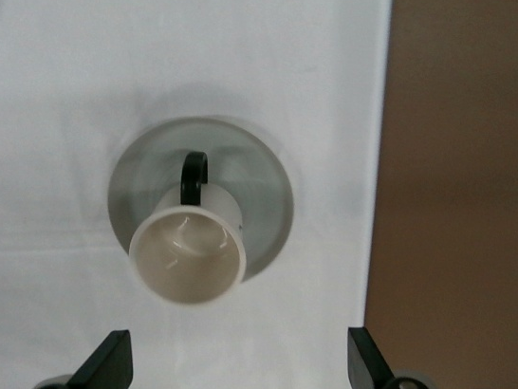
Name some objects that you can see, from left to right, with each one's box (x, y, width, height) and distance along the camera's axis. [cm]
- gray plate: [108, 118, 185, 161], 35.6 cm
- white mug: [129, 152, 118, 152], 38.9 cm

